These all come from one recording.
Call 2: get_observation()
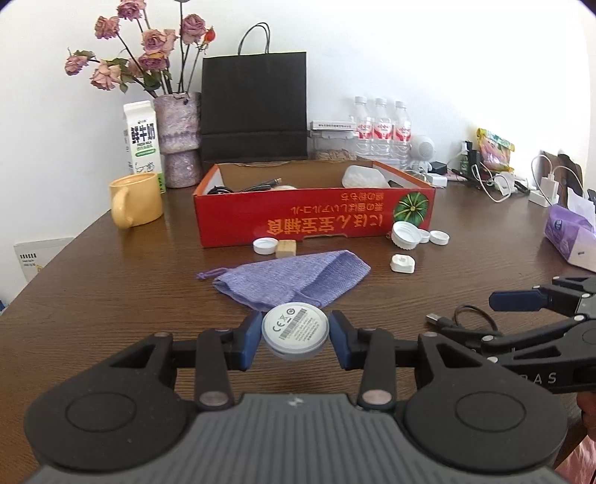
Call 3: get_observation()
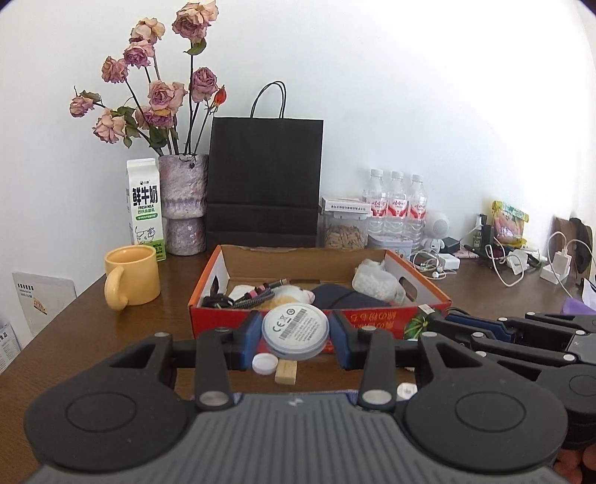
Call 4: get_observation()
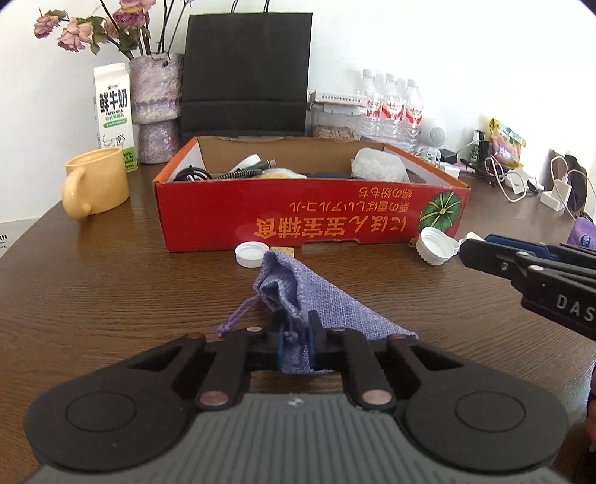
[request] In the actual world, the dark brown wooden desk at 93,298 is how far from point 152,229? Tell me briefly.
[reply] Around 11.9 cm.
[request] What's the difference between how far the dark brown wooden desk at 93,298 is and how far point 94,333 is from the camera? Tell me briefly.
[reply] Around 2.9 cm, I think.
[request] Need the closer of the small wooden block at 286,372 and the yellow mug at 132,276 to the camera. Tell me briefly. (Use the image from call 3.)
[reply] Should be the small wooden block.
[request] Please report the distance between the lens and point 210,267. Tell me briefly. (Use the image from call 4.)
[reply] Estimated at 23.5 cm.
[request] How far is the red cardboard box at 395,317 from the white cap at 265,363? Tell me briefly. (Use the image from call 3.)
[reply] Estimated: 16.3 cm.
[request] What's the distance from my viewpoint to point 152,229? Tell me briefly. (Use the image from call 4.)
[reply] About 28.7 cm from the camera.
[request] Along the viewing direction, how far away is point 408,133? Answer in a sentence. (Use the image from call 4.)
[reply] I'd say 63.1 cm.
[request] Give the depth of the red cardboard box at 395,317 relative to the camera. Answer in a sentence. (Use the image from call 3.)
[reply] I'd estimate 31.6 cm.
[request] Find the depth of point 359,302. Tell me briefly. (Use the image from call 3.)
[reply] Depth: 38.4 cm.
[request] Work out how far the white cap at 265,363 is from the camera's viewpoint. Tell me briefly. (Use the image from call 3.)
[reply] 29.5 cm.
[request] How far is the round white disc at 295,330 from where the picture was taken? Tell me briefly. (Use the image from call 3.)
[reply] Maybe 13.0 cm.
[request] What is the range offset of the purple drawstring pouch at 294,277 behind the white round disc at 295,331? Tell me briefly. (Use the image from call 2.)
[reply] 11.2 cm.
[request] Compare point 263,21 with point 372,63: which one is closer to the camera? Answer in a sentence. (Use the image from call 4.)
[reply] Pretty sure it's point 263,21.
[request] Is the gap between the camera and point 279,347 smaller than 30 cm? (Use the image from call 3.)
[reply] yes
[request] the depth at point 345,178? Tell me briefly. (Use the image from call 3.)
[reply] About 72.0 cm from the camera.
